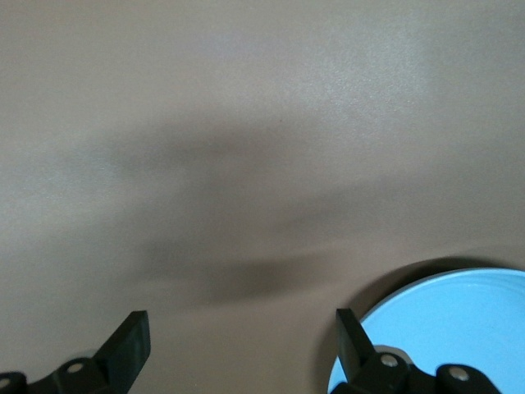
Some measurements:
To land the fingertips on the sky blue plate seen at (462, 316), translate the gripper 15 cm to the right, 3 cm down and 6 cm forward.
